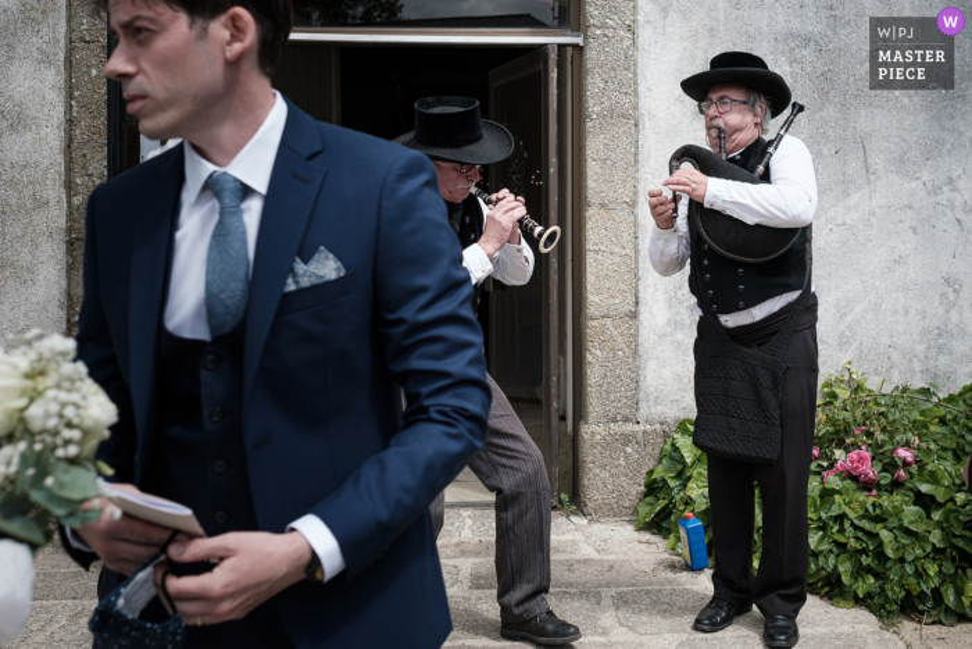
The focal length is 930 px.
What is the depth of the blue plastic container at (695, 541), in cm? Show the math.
Endpoints: (688, 512), (697, 570)
Physical span ~ 28.0 cm
Apparent span = sqrt((697 - 688)**2 + (570 - 512)**2) = 59 px
Distance from the camera = focal length * physical span / apparent span = 930 * 28.0 / 59 = 441.4 cm
